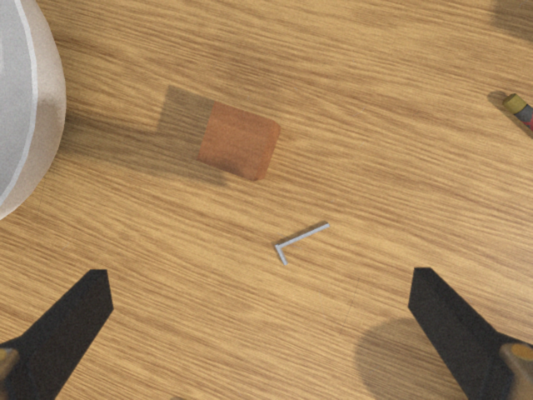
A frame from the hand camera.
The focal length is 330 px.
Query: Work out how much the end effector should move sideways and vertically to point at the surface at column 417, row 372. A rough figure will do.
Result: 4 inches right and 4 inches down.
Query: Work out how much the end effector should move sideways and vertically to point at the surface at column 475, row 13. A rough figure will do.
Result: 5 inches right and 4 inches up.
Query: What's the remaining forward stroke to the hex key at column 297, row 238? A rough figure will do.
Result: 3 inches in the pointing direction.
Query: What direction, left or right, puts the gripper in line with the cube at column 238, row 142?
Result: Left, no doubt.
